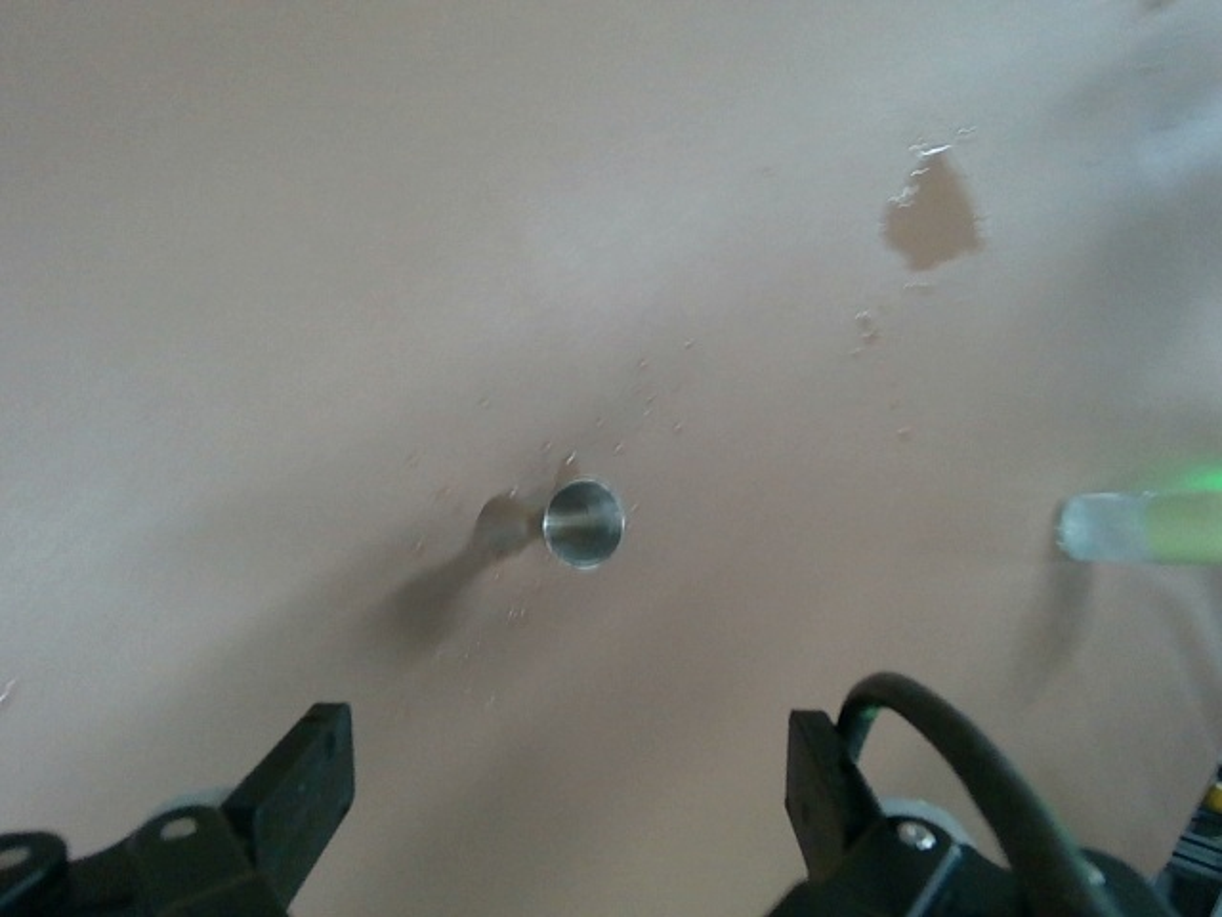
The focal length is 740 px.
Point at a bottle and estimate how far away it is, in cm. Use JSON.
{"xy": [1156, 526], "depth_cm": 70.4}
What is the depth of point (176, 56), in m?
0.421
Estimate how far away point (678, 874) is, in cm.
54.3
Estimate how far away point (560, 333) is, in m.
0.525
